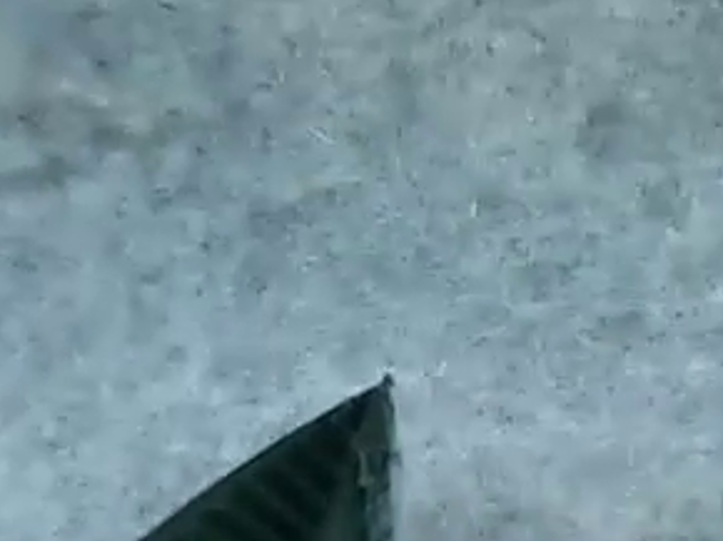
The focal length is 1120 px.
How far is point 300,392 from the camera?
153 mm

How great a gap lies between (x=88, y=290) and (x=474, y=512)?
0.198ft

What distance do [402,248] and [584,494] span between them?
4.1 centimetres

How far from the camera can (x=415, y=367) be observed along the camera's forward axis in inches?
5.88

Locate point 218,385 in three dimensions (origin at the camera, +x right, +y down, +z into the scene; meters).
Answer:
(-0.019, 0.016, 0.155)

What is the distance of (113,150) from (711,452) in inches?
3.47

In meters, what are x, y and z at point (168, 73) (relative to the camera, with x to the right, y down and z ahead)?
(-0.025, -0.026, 0.149)

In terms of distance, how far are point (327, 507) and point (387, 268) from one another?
0.042 metres

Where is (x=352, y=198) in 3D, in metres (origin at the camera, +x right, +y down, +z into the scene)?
(-0.001, -0.009, 0.147)

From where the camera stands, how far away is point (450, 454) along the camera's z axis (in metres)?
0.150

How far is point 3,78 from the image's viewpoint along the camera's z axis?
0.502 feet

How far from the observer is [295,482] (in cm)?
11.7

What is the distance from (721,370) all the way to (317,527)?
6.0 centimetres

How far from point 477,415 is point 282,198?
0.039 metres

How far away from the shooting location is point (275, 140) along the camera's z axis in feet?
0.485

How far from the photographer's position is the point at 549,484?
0.488 ft

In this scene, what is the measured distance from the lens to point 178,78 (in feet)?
0.488

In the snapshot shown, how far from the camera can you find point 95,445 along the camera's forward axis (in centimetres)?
15.9
